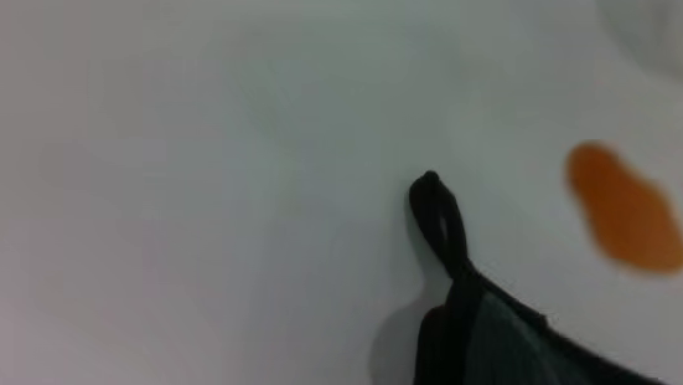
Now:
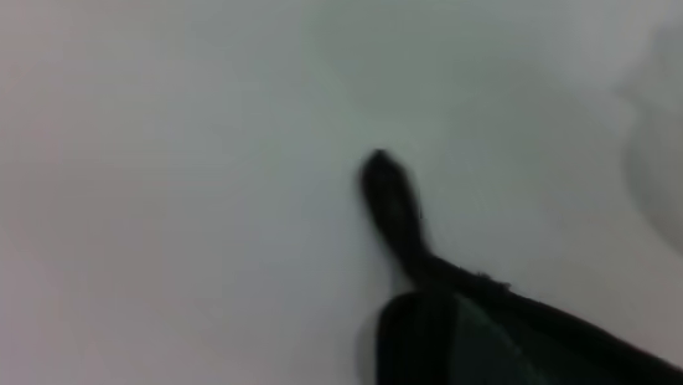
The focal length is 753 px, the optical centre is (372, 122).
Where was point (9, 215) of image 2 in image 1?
[119, 12]
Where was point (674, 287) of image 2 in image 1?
[636, 95]
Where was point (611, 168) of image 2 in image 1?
[588, 17]
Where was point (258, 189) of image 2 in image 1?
[317, 11]
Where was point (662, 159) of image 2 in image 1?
[626, 14]
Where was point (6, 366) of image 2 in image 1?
[129, 113]
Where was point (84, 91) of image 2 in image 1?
out of view
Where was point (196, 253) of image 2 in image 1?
[272, 50]
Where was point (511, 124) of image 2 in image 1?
out of view
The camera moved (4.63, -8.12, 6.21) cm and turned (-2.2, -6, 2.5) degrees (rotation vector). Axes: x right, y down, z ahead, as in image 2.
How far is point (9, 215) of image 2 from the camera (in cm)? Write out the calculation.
In image 1: (119, 12)
Lens distortion: small
With the camera's turn undone = (119, 12) rotated by (2.2, 6, -2.5) degrees = (198, -5)
Disparity in y = -5 - 215 = -220 px
Pixels from centre = -5 - 122 = -127 px
Depth = (focal length * move down - pixels from centre * move ahead) / disparity = (753 * (-8.12) - (-127) * 6.21) / (-220) = (-6114.36 - (-788.67)) / (-220) = -5325.69 / (-220) = 24.2 cm
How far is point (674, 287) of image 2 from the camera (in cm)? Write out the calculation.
In image 1: (636, 95)
Lens distortion: small
With the camera's turn undone = (636, 95) rotated by (2.2, 6, -2.5) degrees = (727, 50)
Disparity in y = 50 - 287 = -237 px
Pixels from centre = 50 - 122 = -72 px
Depth = (focal length * move down - pixels from centre * move ahead) / disparity = (753 * (-8.12) - (-72) * 6.21) / (-237) = (-6114.36 - (-447.12)) / (-237) = -5667.24 / (-237) = 23.9 cm
